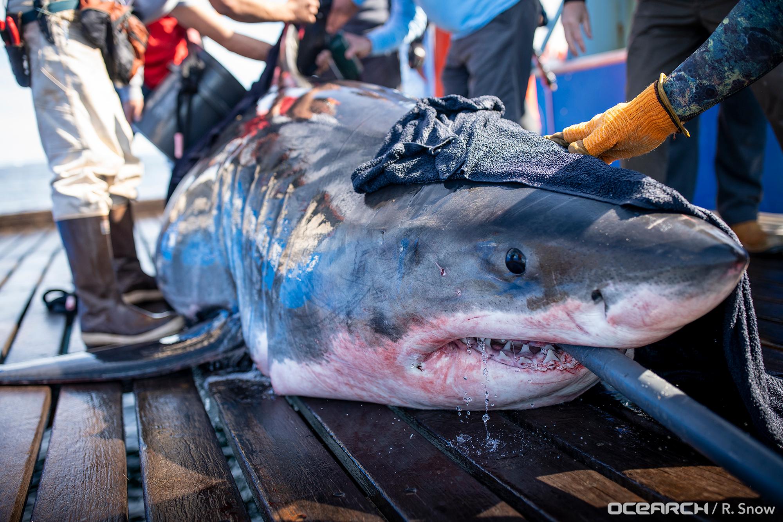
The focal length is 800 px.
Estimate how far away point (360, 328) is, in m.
1.320
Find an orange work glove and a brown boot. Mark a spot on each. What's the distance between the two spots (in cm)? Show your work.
Orange work glove: pixel (625, 126), depth ~ 132.6 cm
Brown boot: pixel (105, 290), depth ~ 194.1 cm
Offset across the image ~ 111.8 cm
Depth offset = 194.1 - 132.6 = 61.5 cm
Distance = sqrt(offset across the image**2 + depth offset**2) = sqrt(111.8**2 + 61.5**2) = 127.6 cm
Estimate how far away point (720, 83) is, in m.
1.279
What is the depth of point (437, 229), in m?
1.226
